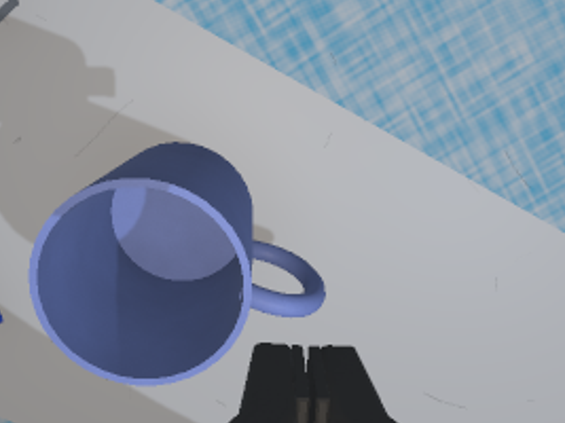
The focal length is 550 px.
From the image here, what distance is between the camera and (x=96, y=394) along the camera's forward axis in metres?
0.34

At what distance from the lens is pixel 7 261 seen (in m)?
0.31

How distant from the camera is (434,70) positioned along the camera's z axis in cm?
30.1

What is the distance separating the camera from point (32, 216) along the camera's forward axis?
0.31 m

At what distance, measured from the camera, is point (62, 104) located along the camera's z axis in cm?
29.5

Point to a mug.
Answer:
(157, 267)

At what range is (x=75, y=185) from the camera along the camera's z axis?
305 mm

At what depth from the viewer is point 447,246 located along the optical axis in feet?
1.06
